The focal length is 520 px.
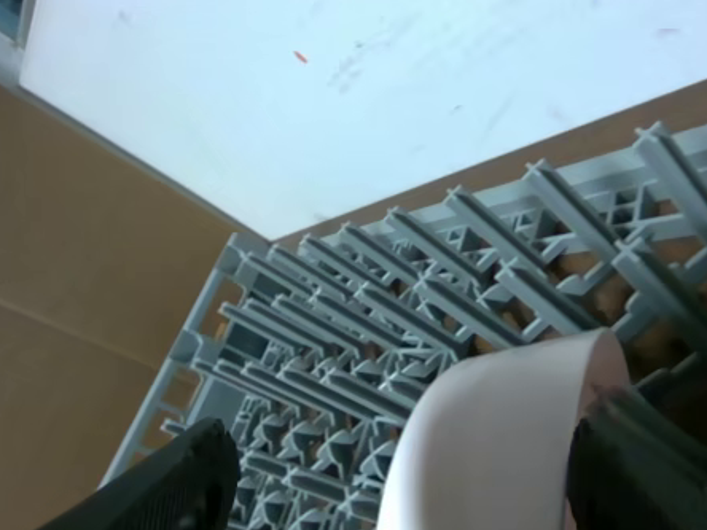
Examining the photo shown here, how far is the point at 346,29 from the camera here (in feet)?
1.23

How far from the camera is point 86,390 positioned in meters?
0.61

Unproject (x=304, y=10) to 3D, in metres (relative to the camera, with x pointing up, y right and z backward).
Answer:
(0.182, -0.034, -0.372)

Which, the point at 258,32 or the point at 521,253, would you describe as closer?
the point at 521,253

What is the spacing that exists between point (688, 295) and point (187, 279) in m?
0.61

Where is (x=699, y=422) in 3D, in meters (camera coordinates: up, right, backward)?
(-0.065, 0.142, -0.200)

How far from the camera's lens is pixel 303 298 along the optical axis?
1.701 ft

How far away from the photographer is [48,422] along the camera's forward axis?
582 millimetres

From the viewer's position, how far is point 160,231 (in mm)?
676

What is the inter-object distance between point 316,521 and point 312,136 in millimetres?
333

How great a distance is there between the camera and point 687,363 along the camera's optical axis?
0.21 metres

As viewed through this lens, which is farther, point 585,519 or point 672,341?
point 672,341

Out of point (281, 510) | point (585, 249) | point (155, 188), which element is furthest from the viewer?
point (155, 188)

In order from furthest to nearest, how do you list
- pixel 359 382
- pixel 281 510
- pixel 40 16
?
1. pixel 40 16
2. pixel 281 510
3. pixel 359 382

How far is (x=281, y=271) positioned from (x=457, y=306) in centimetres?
26.9

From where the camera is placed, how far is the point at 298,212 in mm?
657

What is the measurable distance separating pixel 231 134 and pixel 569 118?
13.28 inches

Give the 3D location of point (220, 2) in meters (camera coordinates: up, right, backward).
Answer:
(0.199, -0.100, -0.398)

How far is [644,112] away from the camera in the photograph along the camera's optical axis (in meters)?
0.33

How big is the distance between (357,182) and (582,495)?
478 mm

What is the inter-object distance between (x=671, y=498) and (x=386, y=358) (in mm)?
318

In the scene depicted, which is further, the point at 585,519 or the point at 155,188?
the point at 155,188

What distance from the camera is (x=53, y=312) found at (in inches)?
23.55
